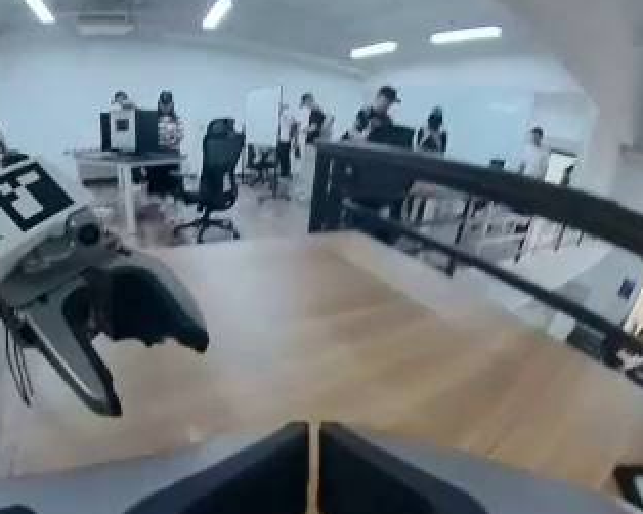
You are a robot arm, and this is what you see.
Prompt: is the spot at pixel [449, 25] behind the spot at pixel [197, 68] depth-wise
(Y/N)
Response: N.

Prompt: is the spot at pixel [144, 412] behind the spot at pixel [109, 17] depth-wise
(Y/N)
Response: N.

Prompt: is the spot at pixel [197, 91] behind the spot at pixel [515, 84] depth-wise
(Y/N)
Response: Y.

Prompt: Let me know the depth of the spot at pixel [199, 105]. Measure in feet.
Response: 19.2

